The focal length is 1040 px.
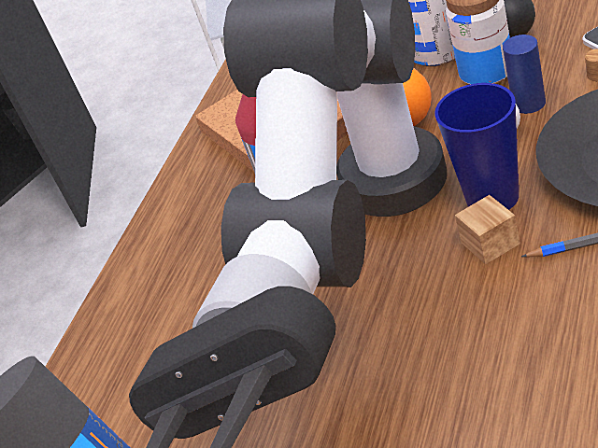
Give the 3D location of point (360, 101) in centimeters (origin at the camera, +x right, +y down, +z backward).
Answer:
(5.5, -11.1, -93.6)

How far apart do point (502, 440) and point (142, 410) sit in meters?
0.27

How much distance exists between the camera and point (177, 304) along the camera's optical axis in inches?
39.02

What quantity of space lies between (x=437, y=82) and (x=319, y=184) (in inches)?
16.47

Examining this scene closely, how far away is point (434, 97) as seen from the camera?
1127 millimetres

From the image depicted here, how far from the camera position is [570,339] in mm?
834

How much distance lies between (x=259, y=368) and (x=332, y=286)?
0.522ft

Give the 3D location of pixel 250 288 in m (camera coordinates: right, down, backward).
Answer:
(-0.032, 0.043, -0.690)

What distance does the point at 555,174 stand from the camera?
0.96 m

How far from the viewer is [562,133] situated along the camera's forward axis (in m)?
1.00

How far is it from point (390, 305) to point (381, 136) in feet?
0.53

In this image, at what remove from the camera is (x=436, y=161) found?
3.253 ft

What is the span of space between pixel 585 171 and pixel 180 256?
0.40 m

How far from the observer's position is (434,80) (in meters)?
1.15

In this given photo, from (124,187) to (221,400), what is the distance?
1.85m

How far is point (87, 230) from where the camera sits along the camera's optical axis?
2390 millimetres

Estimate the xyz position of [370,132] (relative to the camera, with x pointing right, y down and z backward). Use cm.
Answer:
(6.6, -8.5, -95.8)

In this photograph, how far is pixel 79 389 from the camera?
0.94 m
